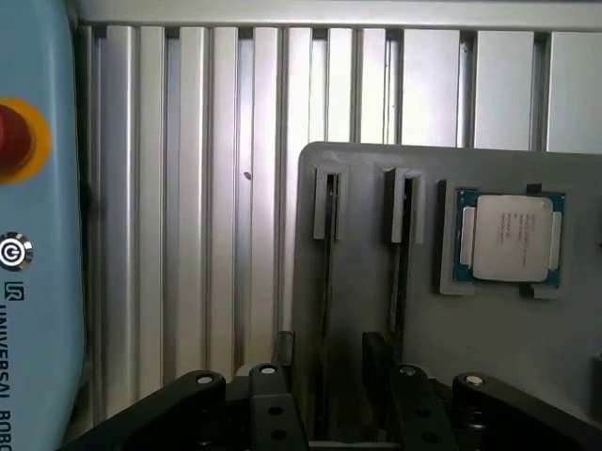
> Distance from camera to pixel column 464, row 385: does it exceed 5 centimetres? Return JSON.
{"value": true}
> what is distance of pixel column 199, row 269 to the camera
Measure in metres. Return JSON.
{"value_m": 0.205}
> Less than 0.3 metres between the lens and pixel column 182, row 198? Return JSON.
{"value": true}
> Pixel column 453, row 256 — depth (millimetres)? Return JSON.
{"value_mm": 184}
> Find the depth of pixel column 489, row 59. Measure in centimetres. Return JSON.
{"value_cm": 19.7}
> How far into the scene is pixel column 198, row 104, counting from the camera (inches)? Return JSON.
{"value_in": 7.9}
